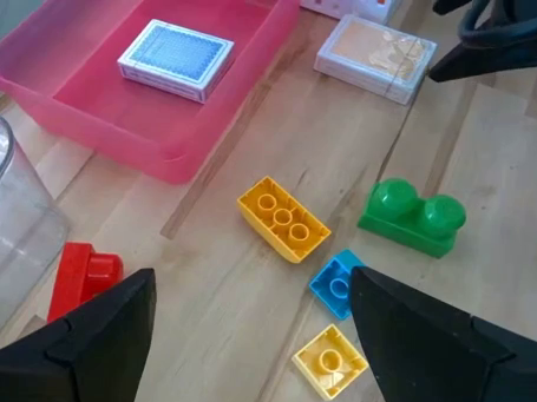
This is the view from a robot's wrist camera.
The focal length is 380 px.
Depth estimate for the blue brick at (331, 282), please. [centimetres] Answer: 25.3
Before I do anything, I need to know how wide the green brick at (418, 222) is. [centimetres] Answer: 3.4
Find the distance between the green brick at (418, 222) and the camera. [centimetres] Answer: 26.1
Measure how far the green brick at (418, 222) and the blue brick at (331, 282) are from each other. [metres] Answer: 0.075
